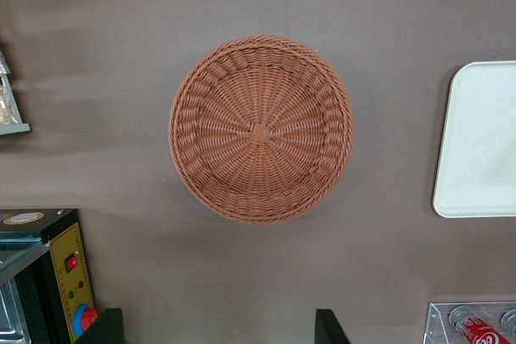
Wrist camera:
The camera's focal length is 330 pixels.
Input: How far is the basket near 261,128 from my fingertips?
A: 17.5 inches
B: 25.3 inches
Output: A: 17.5 inches
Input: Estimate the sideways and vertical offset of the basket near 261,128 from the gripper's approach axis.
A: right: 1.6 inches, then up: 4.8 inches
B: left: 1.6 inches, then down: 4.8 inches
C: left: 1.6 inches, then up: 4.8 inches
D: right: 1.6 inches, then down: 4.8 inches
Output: A: right: 1.6 inches, then up: 4.8 inches
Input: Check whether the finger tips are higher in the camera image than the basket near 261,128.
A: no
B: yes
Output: A: no
